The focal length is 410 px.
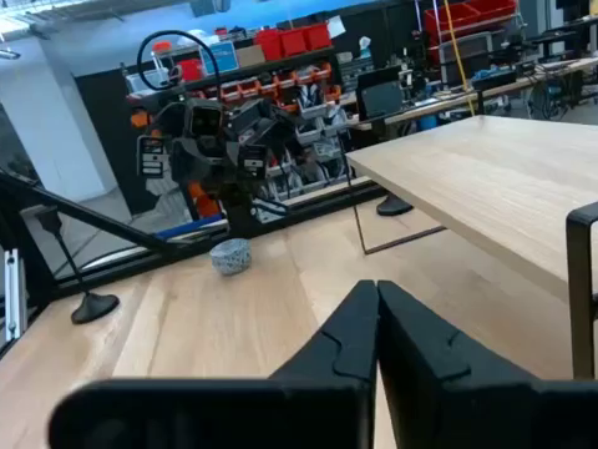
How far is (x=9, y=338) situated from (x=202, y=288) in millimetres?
296

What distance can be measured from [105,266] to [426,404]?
827 millimetres

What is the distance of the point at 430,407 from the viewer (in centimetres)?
6.0

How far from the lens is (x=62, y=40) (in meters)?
4.193

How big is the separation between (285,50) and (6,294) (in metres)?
2.094

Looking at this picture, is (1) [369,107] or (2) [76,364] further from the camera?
(1) [369,107]

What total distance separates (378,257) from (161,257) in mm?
417

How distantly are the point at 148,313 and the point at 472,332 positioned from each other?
441 mm

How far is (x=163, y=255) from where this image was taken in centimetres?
76.1

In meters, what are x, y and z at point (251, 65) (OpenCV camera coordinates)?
(-0.274, -0.929, 2.394)

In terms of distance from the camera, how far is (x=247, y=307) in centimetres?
52.7

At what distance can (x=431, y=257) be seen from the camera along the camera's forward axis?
507 millimetres

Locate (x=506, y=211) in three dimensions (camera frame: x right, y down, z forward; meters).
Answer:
(0.125, -0.008, 0.233)

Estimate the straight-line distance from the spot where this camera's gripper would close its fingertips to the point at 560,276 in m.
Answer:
0.101

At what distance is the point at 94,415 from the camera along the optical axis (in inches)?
1.47

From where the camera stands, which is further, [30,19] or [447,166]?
[30,19]

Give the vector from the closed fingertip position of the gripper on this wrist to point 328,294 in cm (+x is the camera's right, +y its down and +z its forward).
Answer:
(1.6, 6.7, 38.7)

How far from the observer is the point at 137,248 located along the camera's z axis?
83.1 cm

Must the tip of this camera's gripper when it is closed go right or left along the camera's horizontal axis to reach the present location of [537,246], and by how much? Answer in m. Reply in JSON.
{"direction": "right", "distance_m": 0.095}

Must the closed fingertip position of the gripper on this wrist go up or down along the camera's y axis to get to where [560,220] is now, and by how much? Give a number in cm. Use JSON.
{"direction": "up", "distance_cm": 2.2}

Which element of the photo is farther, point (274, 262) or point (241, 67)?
point (241, 67)

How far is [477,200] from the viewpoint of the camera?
0.259 meters

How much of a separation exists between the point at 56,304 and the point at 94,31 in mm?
4324

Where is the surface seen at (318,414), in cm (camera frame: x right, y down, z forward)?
(0.2, 1.7, 3.5)

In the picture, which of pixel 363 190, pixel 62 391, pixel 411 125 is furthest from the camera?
pixel 411 125

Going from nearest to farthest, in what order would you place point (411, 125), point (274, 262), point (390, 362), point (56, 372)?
point (390, 362)
point (56, 372)
point (274, 262)
point (411, 125)

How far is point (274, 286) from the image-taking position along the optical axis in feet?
1.845
